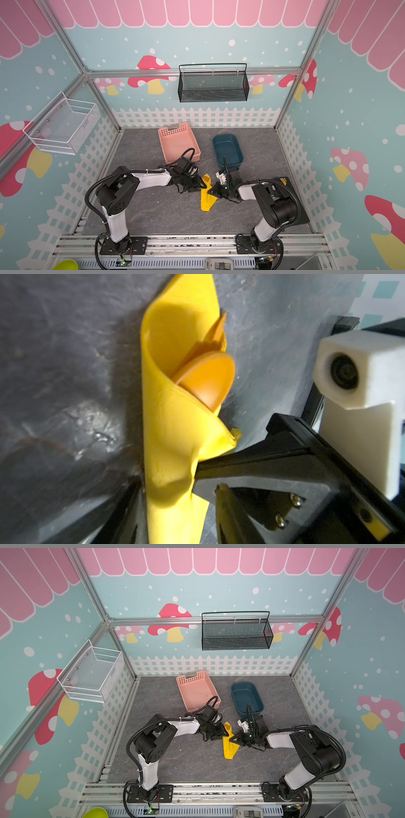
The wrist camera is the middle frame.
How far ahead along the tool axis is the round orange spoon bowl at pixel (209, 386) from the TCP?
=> ~1.5 cm
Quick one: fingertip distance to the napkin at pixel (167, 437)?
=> ~3.5 cm
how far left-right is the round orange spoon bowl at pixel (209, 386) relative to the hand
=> 1.6 cm to the right
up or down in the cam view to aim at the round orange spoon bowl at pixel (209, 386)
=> up
